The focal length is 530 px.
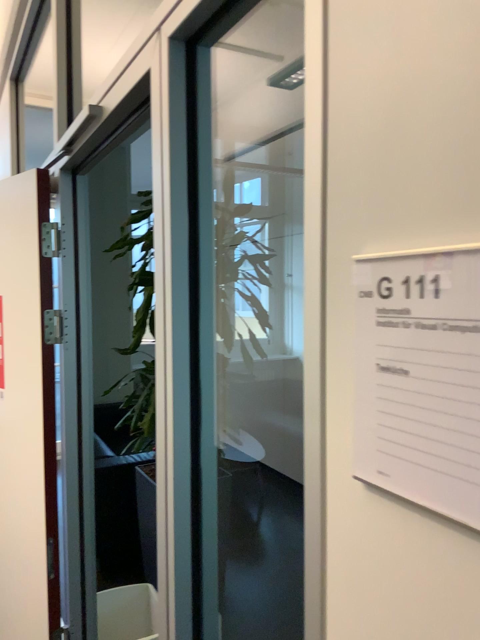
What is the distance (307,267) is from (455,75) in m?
0.22

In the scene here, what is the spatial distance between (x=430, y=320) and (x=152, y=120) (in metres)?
0.76

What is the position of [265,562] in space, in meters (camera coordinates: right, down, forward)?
(0.16, 1.53, 3.26)

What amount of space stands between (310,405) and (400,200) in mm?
235

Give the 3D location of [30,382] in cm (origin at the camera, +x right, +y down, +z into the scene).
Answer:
(-77, 26, 196)

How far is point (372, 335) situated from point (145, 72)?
31.3 inches

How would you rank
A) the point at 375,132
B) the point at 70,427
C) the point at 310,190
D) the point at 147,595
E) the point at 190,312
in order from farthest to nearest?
the point at 147,595 > the point at 70,427 > the point at 190,312 > the point at 310,190 > the point at 375,132

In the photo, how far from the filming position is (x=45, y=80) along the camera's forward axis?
3.38 meters

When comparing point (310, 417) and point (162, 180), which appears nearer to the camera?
point (310, 417)

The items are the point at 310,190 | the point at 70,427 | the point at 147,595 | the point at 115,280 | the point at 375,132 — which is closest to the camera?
the point at 375,132

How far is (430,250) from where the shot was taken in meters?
0.43

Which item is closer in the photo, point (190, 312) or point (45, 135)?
point (190, 312)

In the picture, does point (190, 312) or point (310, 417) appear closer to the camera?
point (310, 417)

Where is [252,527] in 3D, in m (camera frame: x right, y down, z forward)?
(0.09, 1.50, 3.70)

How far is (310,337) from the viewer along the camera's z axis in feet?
1.81

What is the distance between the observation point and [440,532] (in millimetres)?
434

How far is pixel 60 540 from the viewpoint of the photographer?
1.87m

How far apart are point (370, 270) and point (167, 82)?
2.16 feet

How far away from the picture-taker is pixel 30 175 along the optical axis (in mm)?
1898

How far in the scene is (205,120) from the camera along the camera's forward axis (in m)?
0.95

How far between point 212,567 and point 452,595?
2.18ft

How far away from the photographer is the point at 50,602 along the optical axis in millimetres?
1898

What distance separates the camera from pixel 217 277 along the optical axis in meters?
2.73
